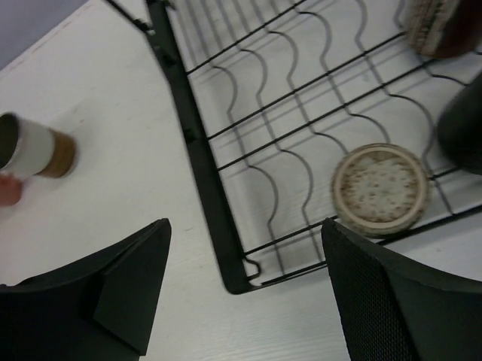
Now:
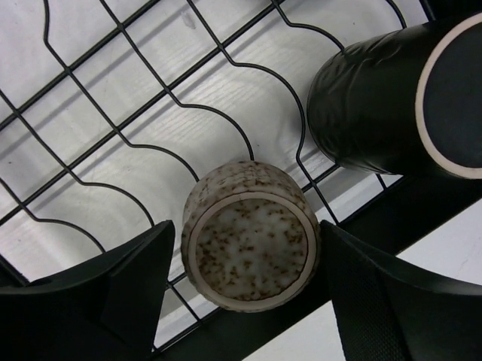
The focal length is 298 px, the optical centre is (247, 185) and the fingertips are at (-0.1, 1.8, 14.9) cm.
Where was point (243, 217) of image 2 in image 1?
[376, 163]
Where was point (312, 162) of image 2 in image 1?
[436, 164]
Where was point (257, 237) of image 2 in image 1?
[382, 178]
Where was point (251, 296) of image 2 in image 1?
[370, 219]
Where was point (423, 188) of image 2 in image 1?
out of view
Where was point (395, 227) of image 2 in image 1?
out of view
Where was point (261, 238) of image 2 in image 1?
[385, 180]
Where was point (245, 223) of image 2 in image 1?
[376, 168]
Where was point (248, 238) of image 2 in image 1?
[375, 178]
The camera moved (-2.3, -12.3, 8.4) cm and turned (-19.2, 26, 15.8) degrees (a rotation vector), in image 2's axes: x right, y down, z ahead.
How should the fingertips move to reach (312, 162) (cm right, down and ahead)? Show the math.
In image 1: (436, 164)
Lens distortion: small
With the camera's turn undone = (436, 164) rotated by (19.2, -26, -15.8) degrees = (265, 37)
Shift in y = 37 − 162 = -125 px
Pixels from centre = 37 − 185 = -148 px
Depth = (focal length × move down − pixels from centre × move ahead) / shift = (298 × (-12.3) − (-148) × 8.4) / (-125) = (-3665.4 − (-1243.2)) / (-125) = -2422.2 / (-125) = 19.4 cm
Right of the camera = (x − centre x) × depth / focal length = (312 − 247) × 19.4 / 298 = 4.2 cm
Down from the camera = (y − centre y) × depth / focal length = (162 − 185) × 19.4 / 298 = -1.5 cm
From the fingertips = (right, down, depth) − fingertips = (4.2, -1.5, 19.4) − (-0.1, 1.8, 14.9) = (4.3, -3.3, 4.5) cm
Between the fingers? no
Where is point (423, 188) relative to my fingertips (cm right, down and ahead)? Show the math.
In image 1: out of view, so can't triangulate
Depth by eye ≈ 15.9 cm
Right of the camera ≈ 9.6 cm
Down from the camera ≈ 0.2 cm
From the fingertips = (right, down, depth) − fingertips = (9.6, 0.2, 15.9) − (-0.1, 1.8, 14.9) = (9.7, -1.6, 1.0) cm
Between the fingers? no
